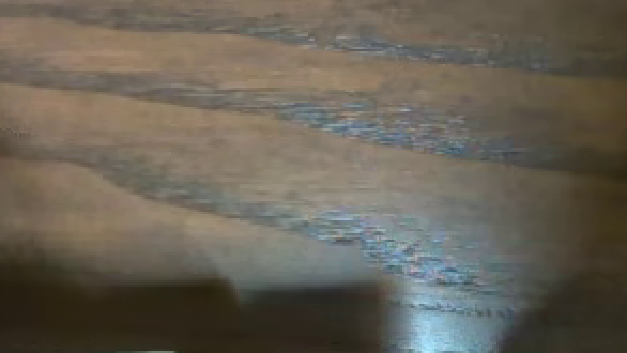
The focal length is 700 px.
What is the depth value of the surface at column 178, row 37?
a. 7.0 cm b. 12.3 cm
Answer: b
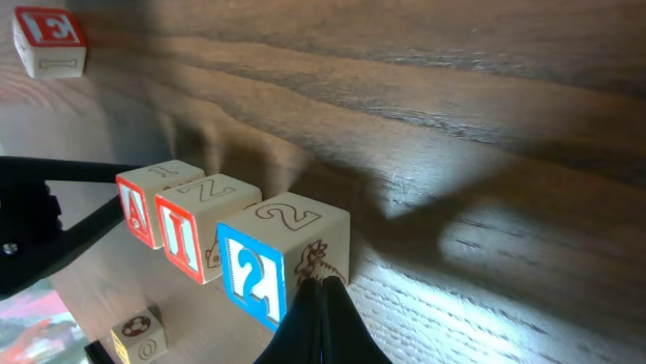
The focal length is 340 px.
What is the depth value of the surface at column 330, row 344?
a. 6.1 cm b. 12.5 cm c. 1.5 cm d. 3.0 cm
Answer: a
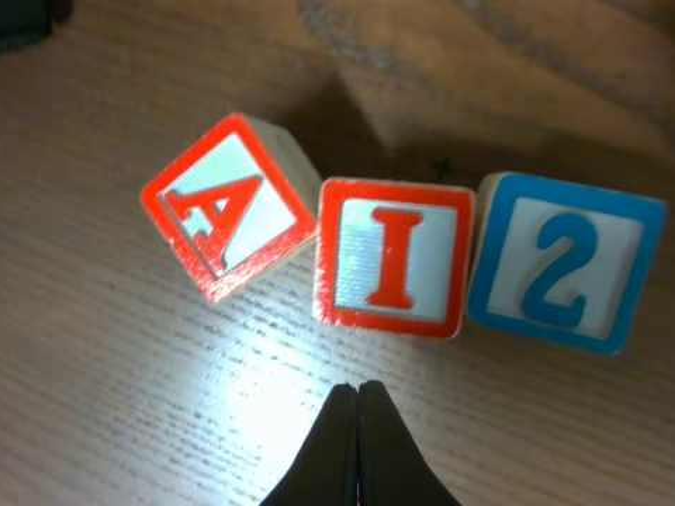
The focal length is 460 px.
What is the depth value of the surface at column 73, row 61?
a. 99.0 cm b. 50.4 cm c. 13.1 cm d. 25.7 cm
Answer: c
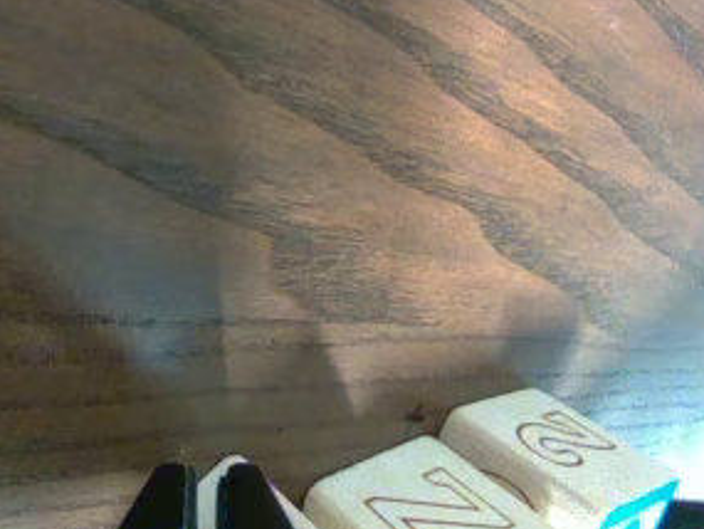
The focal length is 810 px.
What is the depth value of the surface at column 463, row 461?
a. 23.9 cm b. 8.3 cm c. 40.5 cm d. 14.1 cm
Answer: d
